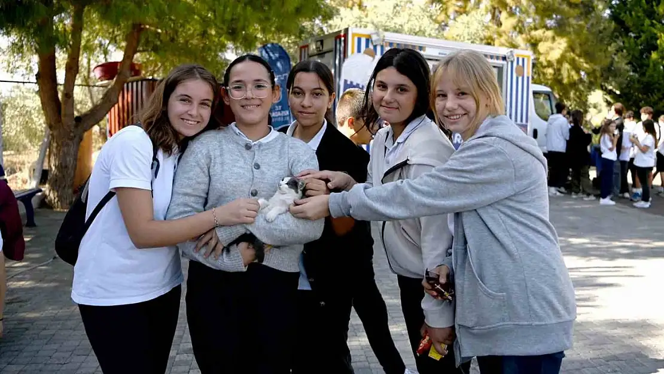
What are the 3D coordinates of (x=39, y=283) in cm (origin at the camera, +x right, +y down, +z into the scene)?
(-321, 106, 633)

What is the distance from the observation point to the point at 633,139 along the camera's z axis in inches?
495

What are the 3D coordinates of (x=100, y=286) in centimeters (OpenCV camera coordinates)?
(-91, 39, 227)

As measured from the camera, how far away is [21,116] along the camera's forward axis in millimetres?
12164

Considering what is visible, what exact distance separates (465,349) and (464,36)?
70.4 feet

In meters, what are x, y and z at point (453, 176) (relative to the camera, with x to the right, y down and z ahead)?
(0.44, -0.04, 2.12)

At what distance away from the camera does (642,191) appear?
12.6m

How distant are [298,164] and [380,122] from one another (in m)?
1.17

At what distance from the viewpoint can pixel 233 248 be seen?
230cm

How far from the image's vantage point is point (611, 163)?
1270cm

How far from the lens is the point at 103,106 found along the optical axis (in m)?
11.4

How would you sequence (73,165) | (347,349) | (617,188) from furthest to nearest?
(617,188) > (73,165) > (347,349)

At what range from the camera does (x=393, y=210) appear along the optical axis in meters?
2.23

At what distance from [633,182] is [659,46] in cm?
783

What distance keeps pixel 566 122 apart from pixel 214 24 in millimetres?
8748

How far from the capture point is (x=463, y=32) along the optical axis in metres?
22.2

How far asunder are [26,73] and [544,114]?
46.3 feet

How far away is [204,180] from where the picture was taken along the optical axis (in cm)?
232

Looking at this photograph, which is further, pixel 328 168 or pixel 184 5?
pixel 184 5

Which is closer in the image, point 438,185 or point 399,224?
point 438,185

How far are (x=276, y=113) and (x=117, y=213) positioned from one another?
6.89m

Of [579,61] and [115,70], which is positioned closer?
[115,70]

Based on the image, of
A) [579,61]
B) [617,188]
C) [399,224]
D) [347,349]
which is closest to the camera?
[399,224]
